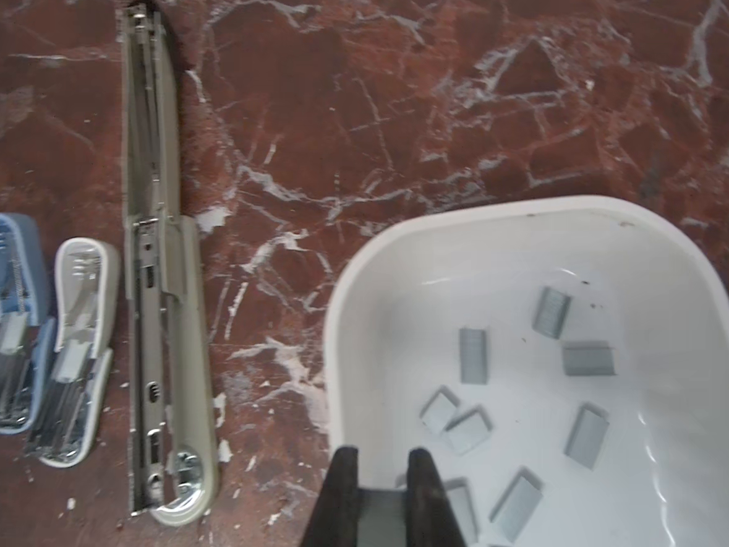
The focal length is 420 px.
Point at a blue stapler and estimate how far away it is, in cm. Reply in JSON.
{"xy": [2, 234], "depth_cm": 22.8}
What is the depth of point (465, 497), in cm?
20.7
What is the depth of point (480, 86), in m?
0.272
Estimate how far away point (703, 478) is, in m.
0.183
